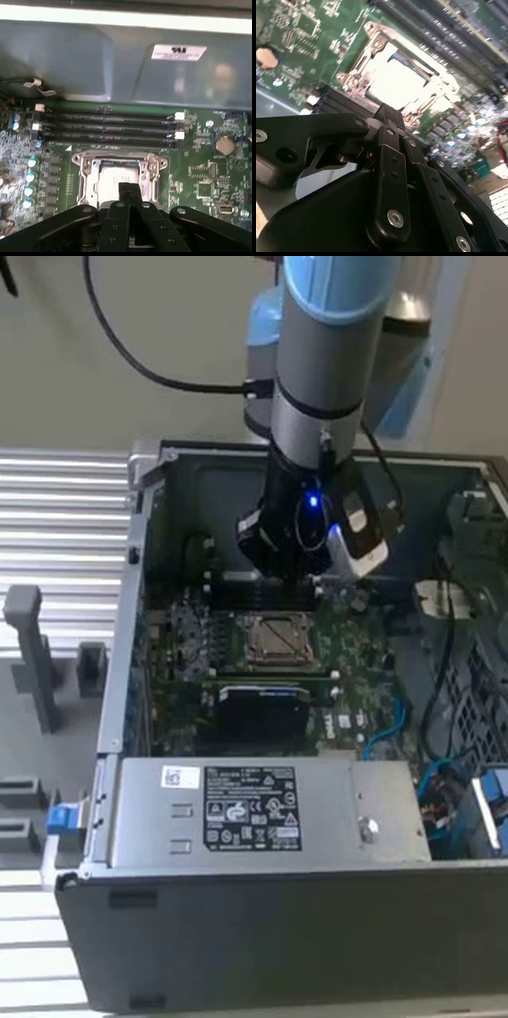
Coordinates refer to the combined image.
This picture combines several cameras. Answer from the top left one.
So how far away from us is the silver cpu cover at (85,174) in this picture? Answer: It's 8.4 inches away.
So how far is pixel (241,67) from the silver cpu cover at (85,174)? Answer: approx 6.5 inches
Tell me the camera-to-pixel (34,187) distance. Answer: About 8.2 inches.
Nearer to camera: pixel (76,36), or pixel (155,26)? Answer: It looks like pixel (155,26) is nearer.
